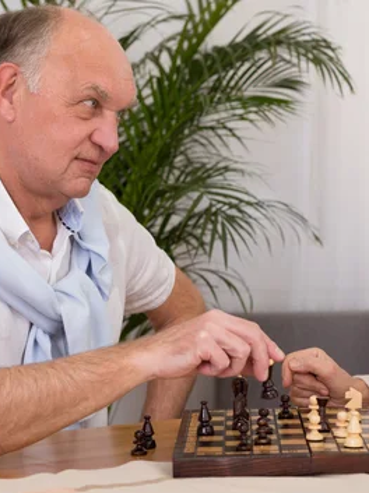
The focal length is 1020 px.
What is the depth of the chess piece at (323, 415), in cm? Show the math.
Edges: (322, 397), (325, 432)
Real span ≈ 5.8 cm
Apparent span = √((325 − 322)² + (432 − 397)²) = 35 px
Distance = focal length × real span / apparent span = 1020 × 5.8 / 35 = 169.0 cm
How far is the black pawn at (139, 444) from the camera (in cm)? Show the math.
Edges: (136, 430), (140, 456)
Real span ≈ 4.3 cm
Apparent span = √((140 − 136)² + (456 − 430)²) = 26 px
Distance = focal length × real span / apparent span = 1020 × 4.3 / 26 = 168.7 cm
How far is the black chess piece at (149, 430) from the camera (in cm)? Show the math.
Edges: (146, 414), (151, 450)
Real span ≈ 5.9 cm
Apparent span = √((151 − 146)² + (450 − 414)²) = 36 px
Distance = focal length × real span / apparent span = 1020 × 5.9 / 36 = 167.2 cm
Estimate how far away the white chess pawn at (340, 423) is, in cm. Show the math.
Edges: (343, 409), (339, 438)
Real span ≈ 4.6 cm
Apparent span = √((343 − 339)² + (438 − 409)²) = 29 px
Distance = focal length × real span / apparent span = 1020 × 4.6 / 29 = 161.8 cm
